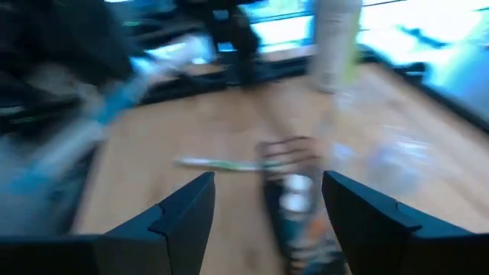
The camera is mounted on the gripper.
Question: How far sideways must you move the gripper to be aligned with the caddy at (294, 199)?
Answer: Right 3.8 centimetres.

Question: Is moving up or moving down in the wrist cam view what aims the gripper at the caddy at (294, 199)?
Answer: Down.

